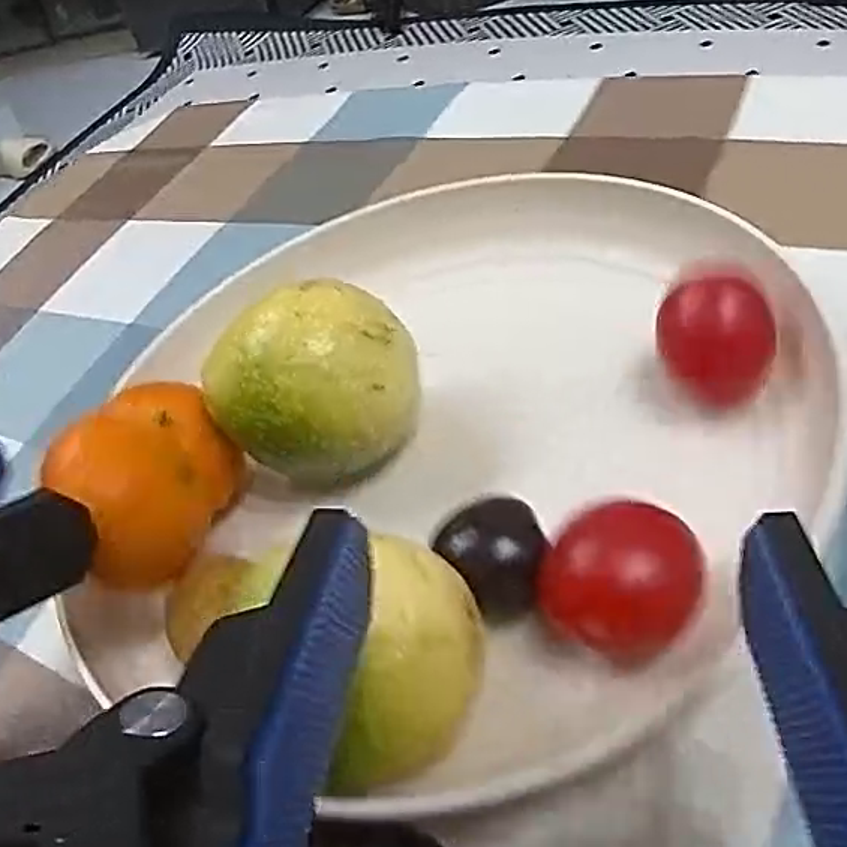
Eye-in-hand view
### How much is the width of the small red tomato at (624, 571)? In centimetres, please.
2.9cm

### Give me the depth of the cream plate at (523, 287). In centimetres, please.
27.3cm

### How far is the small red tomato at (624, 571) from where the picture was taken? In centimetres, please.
16.0cm

